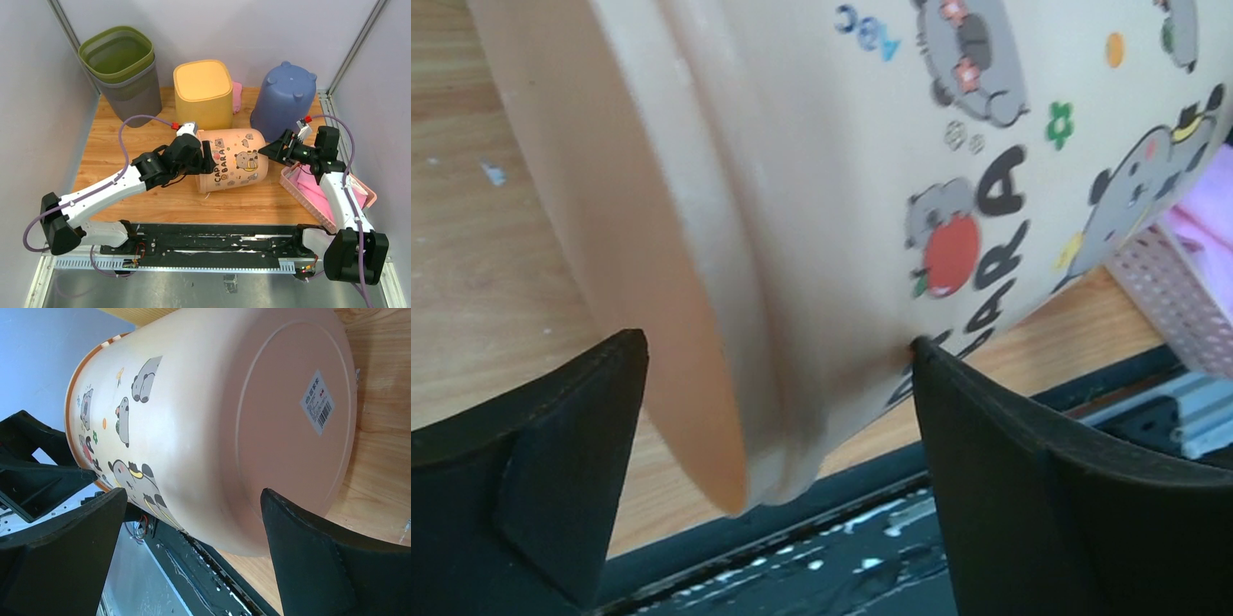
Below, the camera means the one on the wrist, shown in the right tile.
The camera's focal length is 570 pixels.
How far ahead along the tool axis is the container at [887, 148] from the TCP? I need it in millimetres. 18 mm.
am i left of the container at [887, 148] Yes.
